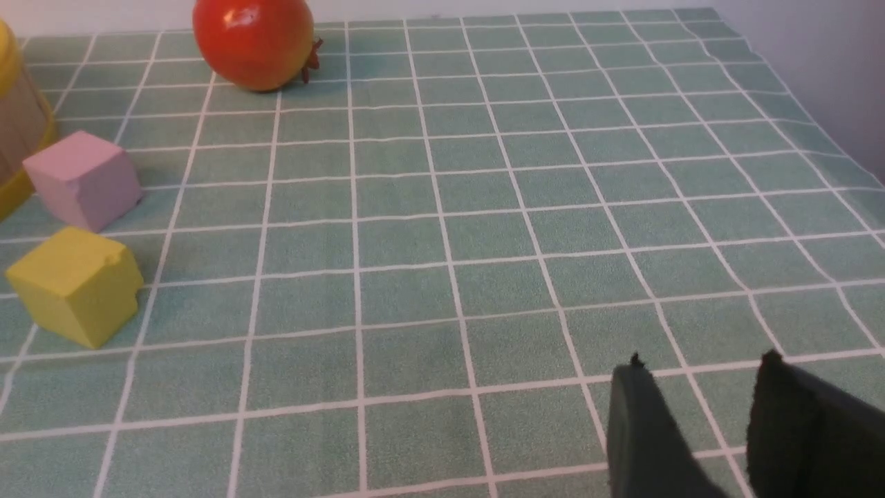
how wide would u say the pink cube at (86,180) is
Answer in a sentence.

I'd put it at 0.050 m.

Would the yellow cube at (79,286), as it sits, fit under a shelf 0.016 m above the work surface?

nope

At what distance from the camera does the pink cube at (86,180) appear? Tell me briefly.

0.317 m, roughly.

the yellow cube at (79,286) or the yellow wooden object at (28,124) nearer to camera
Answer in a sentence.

The closer one is the yellow cube.

